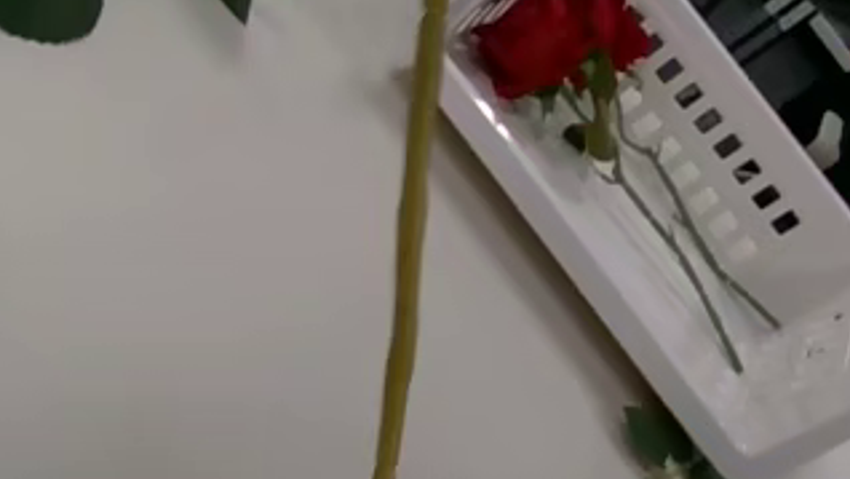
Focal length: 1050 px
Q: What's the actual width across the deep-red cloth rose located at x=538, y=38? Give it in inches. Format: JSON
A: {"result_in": 2.9}
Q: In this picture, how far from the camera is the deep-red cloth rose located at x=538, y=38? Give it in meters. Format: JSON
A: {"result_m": 0.706}
